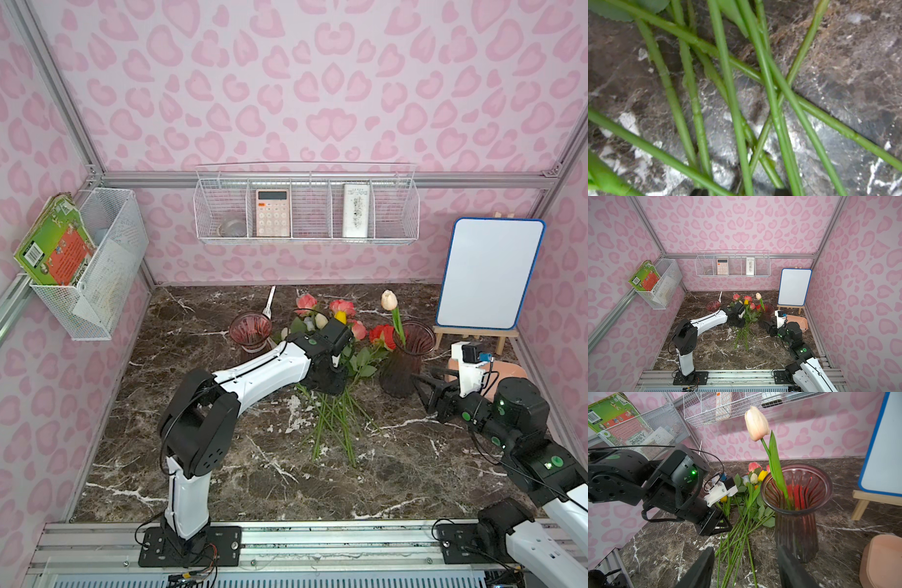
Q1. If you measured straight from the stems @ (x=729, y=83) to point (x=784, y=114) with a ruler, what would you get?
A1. About 4.4 cm

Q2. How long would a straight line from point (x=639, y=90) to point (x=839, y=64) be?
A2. About 12.1 cm

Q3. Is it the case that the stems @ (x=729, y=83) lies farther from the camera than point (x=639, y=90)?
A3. Nope

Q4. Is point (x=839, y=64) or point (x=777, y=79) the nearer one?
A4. Point (x=777, y=79)

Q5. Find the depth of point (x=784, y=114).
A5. About 15.2 cm

